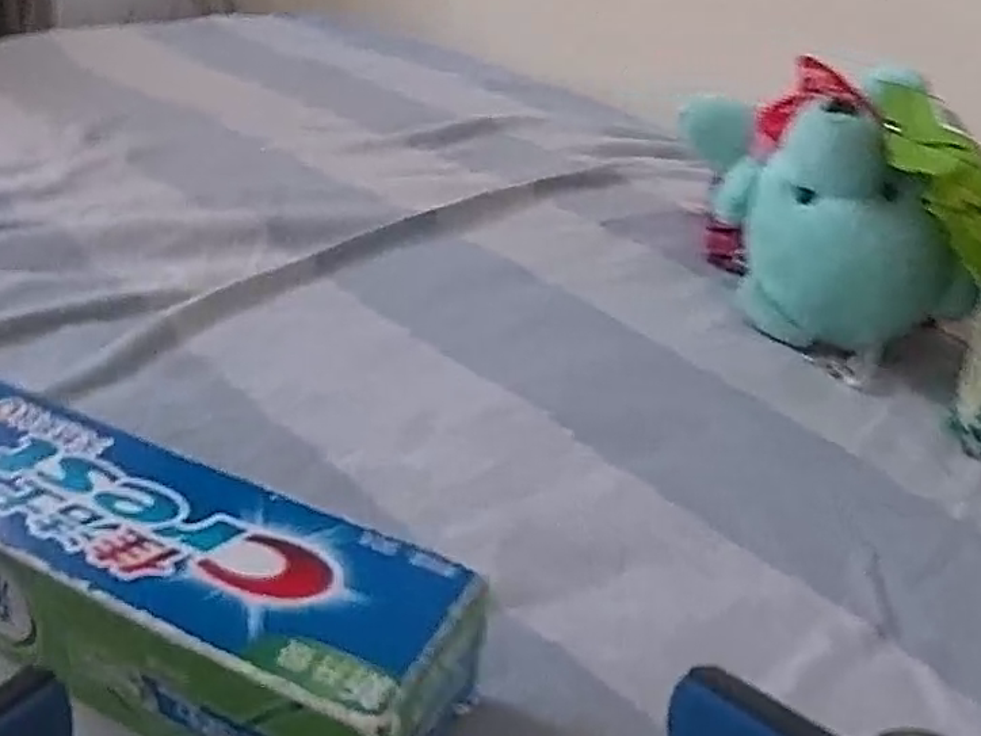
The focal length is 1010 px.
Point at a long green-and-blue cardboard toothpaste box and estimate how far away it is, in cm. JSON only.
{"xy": [88, 538], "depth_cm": 16.6}
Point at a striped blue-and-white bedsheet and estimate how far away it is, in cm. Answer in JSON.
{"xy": [495, 274], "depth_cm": 33.2}
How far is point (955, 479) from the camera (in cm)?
25.3
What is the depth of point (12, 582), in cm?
16.7
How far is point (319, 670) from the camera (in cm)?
14.6
